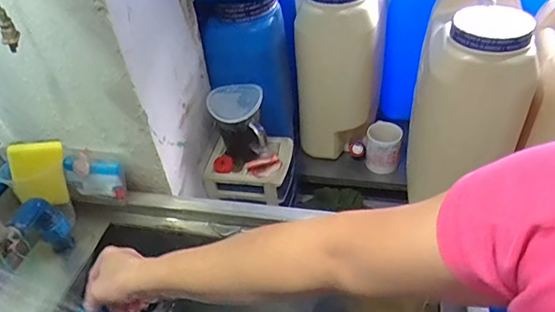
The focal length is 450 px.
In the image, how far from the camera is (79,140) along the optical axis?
2.377ft

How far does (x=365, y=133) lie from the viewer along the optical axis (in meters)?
1.118

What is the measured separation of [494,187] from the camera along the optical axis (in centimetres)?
28.0

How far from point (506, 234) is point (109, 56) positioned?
522 mm

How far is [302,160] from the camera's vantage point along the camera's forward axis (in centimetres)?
112.7

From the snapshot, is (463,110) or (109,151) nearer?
(109,151)

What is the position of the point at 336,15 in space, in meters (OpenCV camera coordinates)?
(0.119, -0.285, 0.906)

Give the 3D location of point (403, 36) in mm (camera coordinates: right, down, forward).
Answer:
(305, -289, 1076)

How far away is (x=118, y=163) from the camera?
73.7 cm

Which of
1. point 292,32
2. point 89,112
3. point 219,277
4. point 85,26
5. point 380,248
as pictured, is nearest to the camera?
point 380,248

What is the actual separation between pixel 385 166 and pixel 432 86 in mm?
320

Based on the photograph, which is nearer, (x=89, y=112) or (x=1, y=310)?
(x=1, y=310)

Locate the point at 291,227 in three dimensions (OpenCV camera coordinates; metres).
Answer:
(0.013, 0.069, 0.430)

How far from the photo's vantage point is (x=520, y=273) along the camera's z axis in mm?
255

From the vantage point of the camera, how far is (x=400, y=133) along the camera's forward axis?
3.483ft

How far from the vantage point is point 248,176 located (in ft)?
2.935

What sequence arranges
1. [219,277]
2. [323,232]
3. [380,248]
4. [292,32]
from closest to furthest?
[380,248] < [323,232] < [219,277] < [292,32]

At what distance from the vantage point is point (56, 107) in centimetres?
68.3

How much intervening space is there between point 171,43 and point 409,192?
68.6cm

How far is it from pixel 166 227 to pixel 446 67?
1.746 feet

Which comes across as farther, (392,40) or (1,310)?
(392,40)

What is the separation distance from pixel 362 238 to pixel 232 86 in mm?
578

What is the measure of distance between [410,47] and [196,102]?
0.554 metres
